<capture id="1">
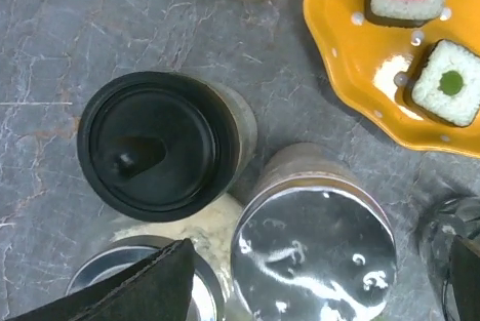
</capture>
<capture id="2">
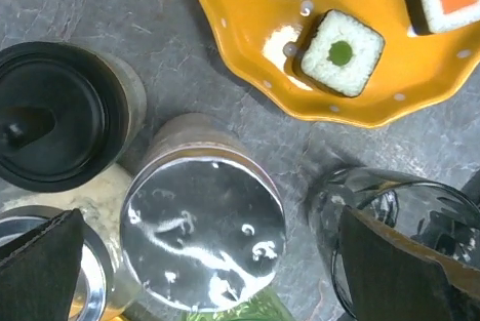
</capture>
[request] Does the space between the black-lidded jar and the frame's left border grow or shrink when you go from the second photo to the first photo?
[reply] Grow.
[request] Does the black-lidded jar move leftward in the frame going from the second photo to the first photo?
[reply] No.
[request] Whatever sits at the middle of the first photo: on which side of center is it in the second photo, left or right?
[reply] Left.
